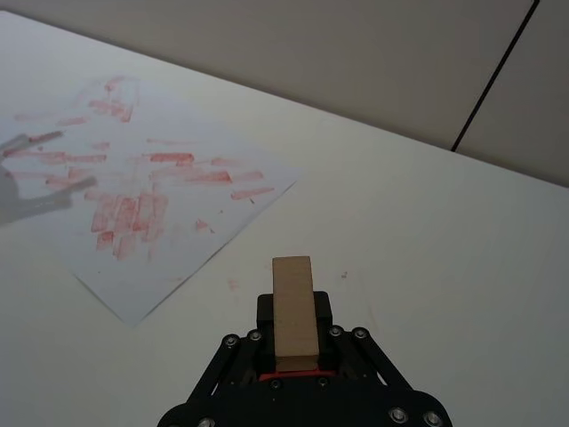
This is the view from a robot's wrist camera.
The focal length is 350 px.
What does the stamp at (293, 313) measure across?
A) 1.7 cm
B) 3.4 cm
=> A
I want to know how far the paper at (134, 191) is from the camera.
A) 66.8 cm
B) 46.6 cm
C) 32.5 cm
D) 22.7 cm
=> C
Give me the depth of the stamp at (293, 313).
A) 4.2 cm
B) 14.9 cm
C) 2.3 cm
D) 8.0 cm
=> B
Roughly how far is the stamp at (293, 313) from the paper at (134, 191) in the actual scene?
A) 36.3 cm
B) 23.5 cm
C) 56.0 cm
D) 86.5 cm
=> B
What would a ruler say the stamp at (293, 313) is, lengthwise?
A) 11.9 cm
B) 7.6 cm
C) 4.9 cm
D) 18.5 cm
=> C
